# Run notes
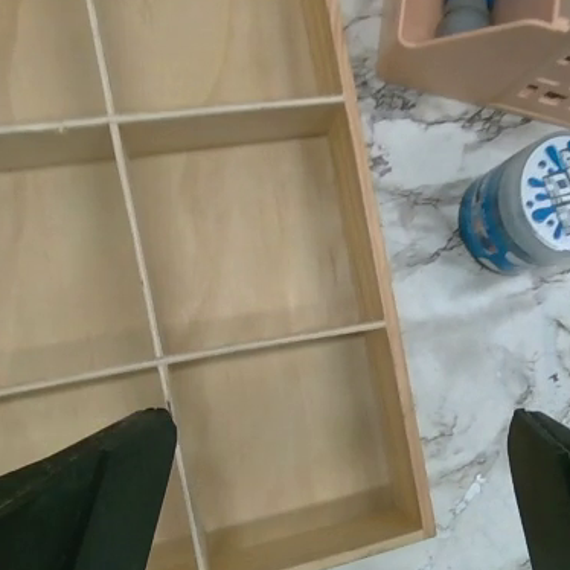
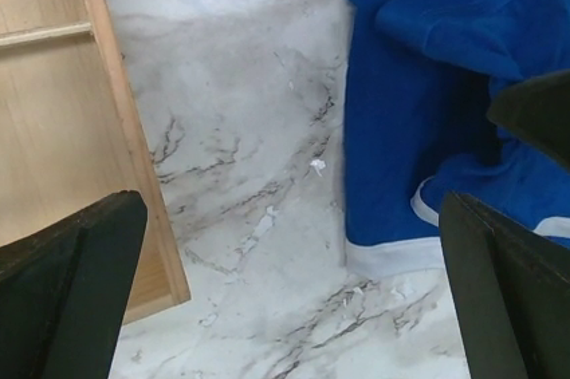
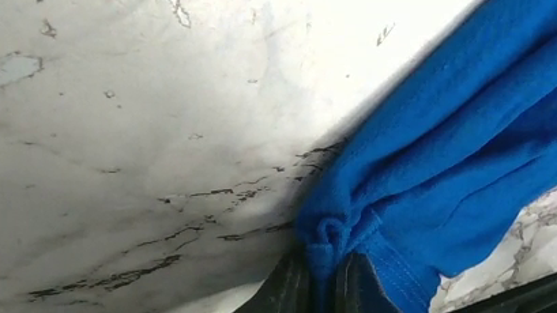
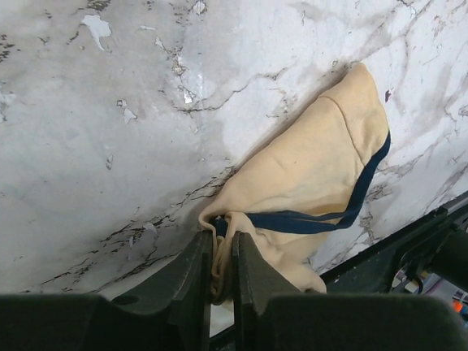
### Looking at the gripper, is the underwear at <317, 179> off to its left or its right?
right

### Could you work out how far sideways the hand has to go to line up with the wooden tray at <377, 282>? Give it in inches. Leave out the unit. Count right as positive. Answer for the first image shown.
0.5

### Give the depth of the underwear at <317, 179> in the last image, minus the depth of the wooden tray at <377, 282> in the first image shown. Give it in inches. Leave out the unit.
-4.8

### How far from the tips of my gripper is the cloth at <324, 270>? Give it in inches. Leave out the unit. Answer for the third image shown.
0.9

